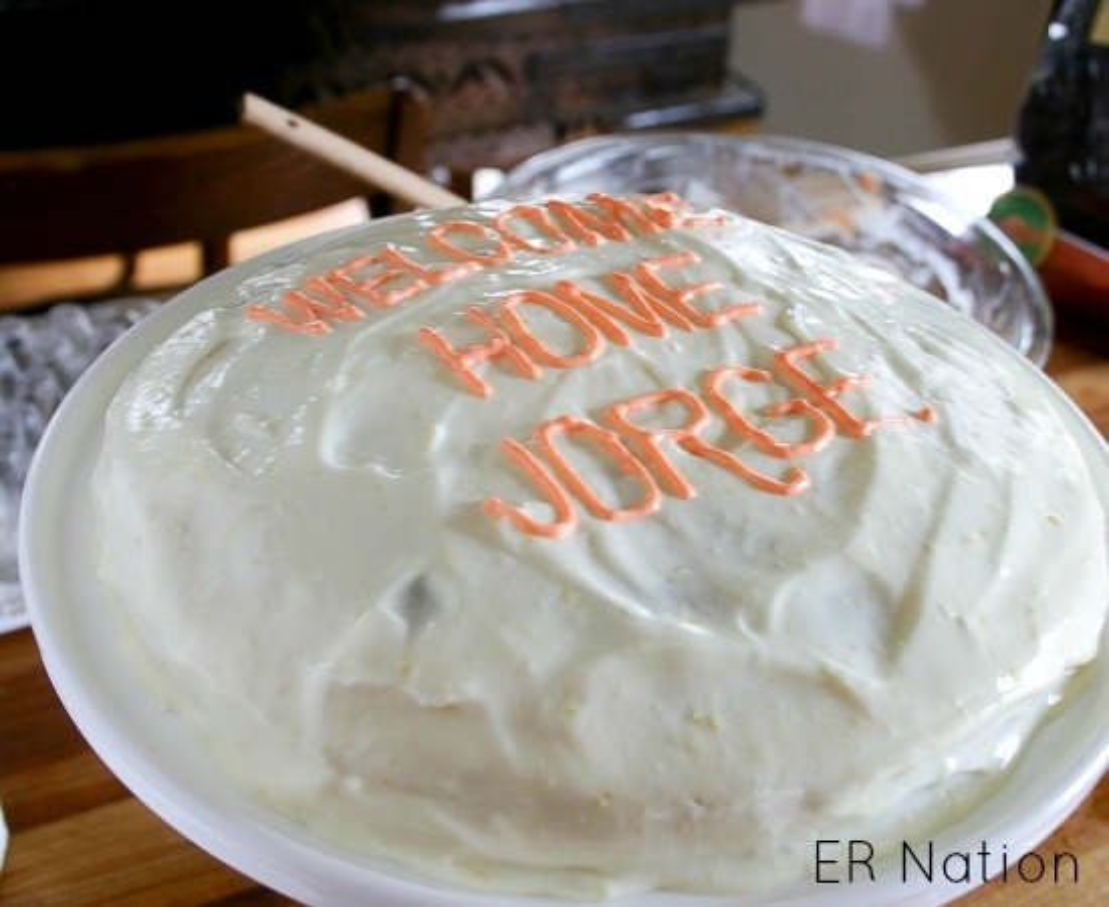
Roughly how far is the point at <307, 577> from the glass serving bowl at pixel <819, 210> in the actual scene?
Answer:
about 42.9 cm
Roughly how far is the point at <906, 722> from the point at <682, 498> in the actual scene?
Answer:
about 8.4 cm
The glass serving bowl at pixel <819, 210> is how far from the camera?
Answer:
about 82.4 cm
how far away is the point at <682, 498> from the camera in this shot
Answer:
about 48.8 cm
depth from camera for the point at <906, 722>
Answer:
about 45.8 cm
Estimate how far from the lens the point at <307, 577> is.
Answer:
about 46.6 cm
